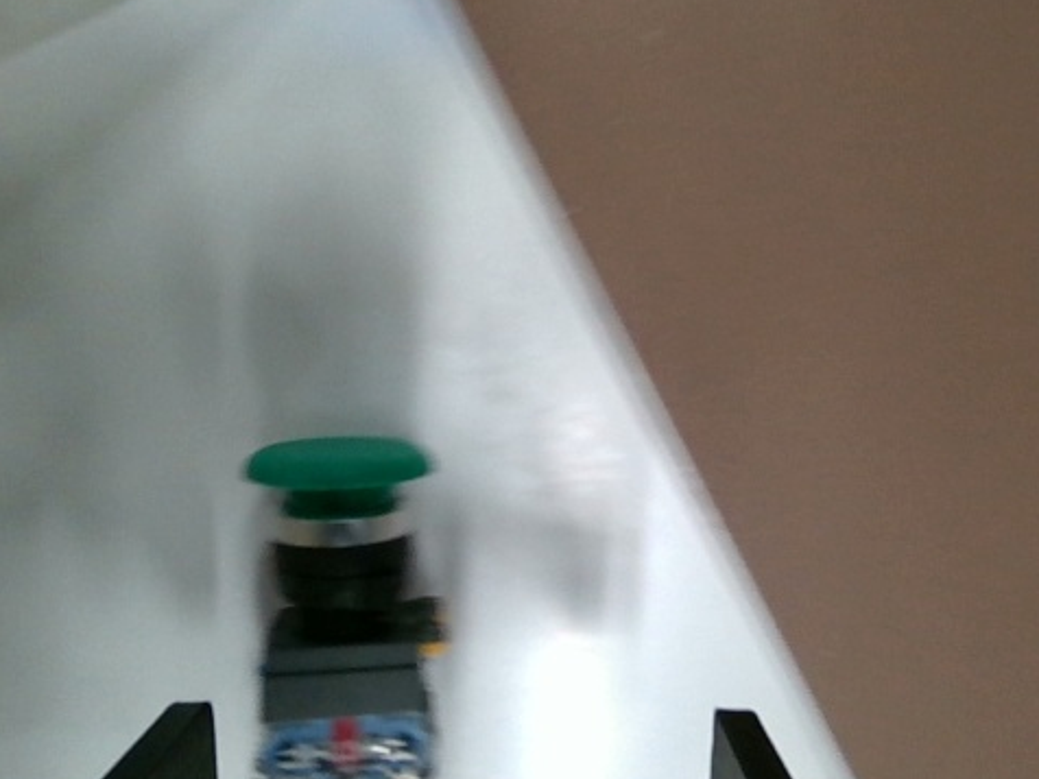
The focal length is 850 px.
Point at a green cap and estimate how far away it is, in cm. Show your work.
Pixel: (335, 478)
Edges: (247, 477), (420, 477)
Span in the image = 420 - 247 = 173 px
Physical span ~ 4.0 cm
Depth = focal length * physical span / span in the image = 850 * 4.0 / 173 = 19.7 cm
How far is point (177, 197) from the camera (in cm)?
20.2
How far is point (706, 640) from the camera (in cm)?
23.1
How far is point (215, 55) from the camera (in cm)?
20.1
